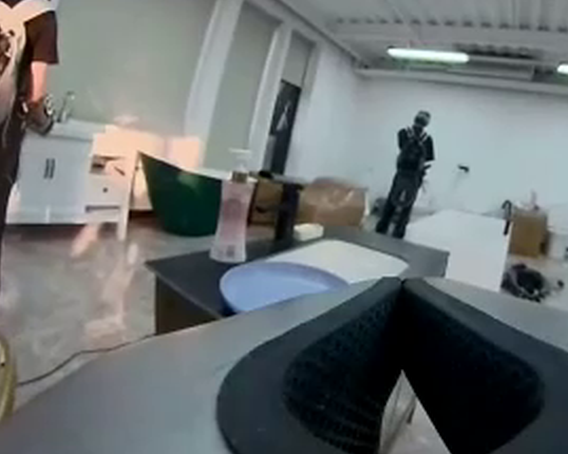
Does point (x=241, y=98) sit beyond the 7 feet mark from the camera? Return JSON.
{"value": true}
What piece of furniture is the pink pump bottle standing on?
A dark table
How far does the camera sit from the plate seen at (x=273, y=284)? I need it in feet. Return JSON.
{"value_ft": 2.3}
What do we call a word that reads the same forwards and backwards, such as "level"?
Such a word is called a palindrome.
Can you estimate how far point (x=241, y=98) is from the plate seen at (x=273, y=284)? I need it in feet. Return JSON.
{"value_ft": 11.6}
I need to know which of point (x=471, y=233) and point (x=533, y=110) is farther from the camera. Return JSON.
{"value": "point (x=533, y=110)"}
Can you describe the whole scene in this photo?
A wide-angle view shows a bright room with white walls, where dark gripper jaws reach in from the bottom edge. A dark table holds several items, including a pump bottle and a round pale blue dish. People in dark clothing stand in the room, and there is a dark green tub and white cabinets along the left side.
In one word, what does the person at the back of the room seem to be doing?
Standing
